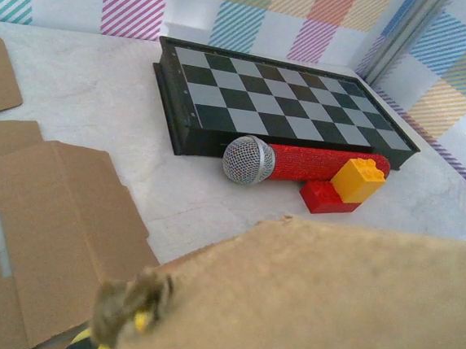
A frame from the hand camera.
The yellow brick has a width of 1.9 inches.
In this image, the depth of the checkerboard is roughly 15.2 inches.
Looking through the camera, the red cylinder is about 13.7 inches away.
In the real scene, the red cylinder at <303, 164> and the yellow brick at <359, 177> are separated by 2.3 inches, point to point.
